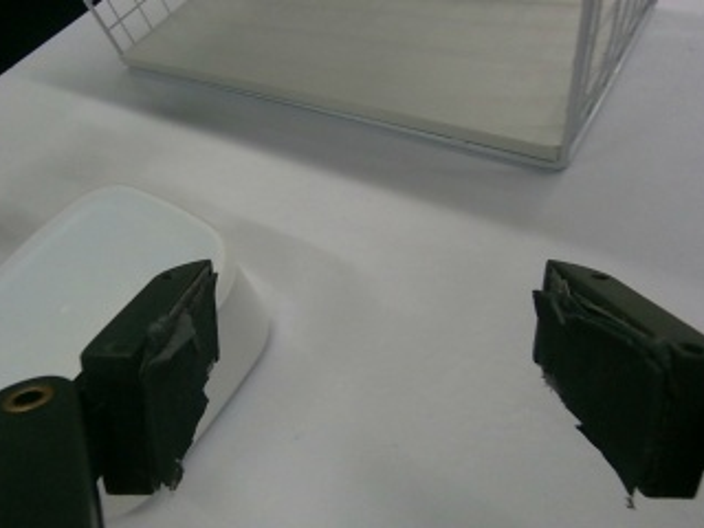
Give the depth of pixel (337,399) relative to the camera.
Roughly 21.2 centimeters.
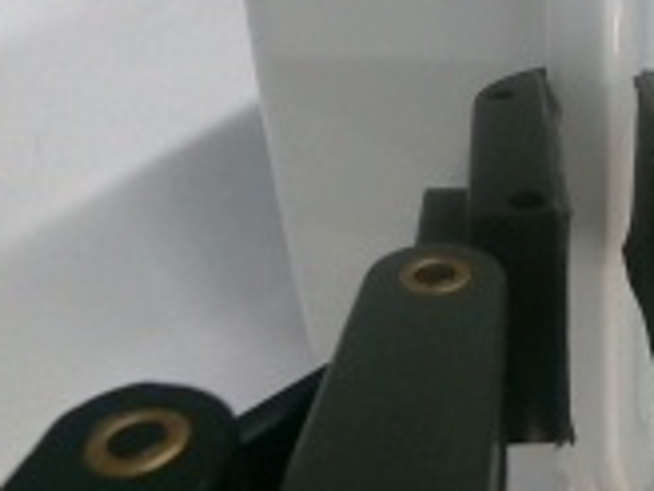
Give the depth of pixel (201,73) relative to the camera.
Roughly 21.4 centimeters.
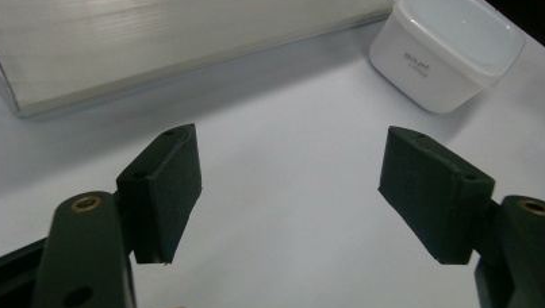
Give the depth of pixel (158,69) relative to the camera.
Roughly 21.6 centimeters.
